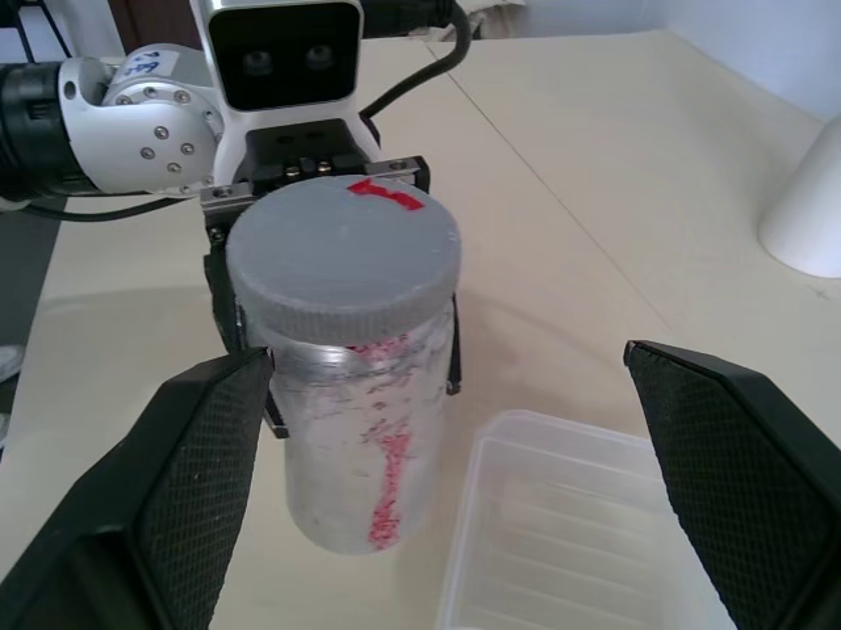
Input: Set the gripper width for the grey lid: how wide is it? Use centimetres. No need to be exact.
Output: 5 cm
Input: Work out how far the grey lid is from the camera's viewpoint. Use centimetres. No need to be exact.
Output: 10 cm
